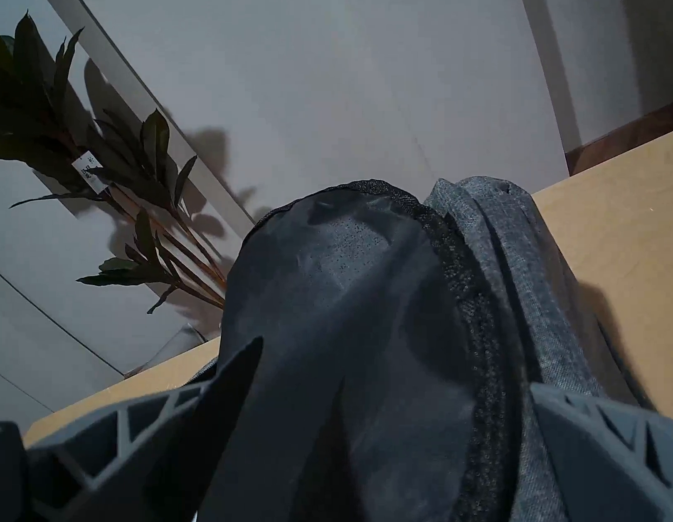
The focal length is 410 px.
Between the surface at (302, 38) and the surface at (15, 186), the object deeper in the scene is the surface at (15, 186).
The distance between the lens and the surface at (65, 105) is 128 centimetres.
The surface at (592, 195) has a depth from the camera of 39 centimetres.
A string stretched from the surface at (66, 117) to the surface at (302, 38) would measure 83 centimetres.
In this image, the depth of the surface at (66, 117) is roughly 128 centimetres.
